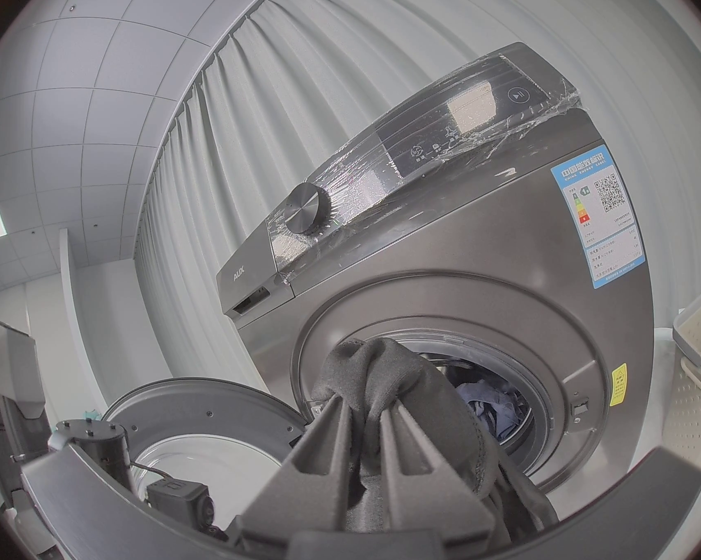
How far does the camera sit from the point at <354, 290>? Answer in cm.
About 24.3 cm
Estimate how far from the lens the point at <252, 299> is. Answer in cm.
About 33.9 cm
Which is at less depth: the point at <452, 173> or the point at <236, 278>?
The point at <452, 173>
